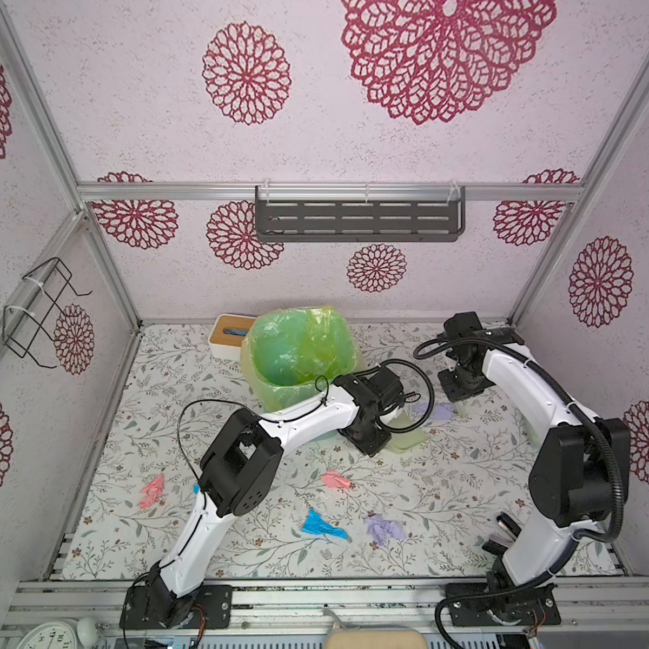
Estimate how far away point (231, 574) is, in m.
0.80
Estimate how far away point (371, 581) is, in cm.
78.7
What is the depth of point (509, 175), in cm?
93.9
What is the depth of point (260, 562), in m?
0.81
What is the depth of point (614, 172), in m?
0.89
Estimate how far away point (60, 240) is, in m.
0.88
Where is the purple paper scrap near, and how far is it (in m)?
(382, 528), 0.837 m
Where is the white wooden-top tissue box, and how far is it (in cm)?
(227, 333), 113.3 cm
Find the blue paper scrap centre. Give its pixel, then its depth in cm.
(313, 522), 85.9 cm
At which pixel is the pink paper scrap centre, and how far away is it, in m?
(332, 478), 0.906 m
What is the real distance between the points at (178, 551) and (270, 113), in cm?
84.0
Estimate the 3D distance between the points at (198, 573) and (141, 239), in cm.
81.7
